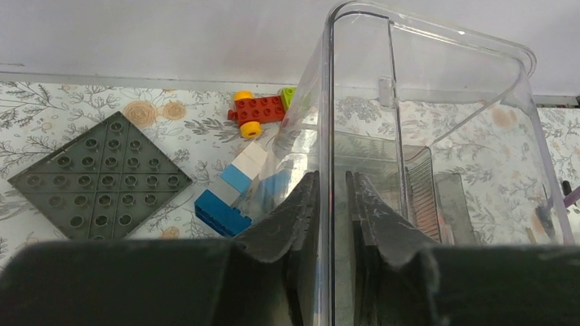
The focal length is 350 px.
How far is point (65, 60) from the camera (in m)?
0.417
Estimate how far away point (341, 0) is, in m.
0.401
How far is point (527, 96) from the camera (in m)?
0.262
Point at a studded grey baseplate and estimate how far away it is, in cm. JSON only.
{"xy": [106, 180], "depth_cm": 39.9}
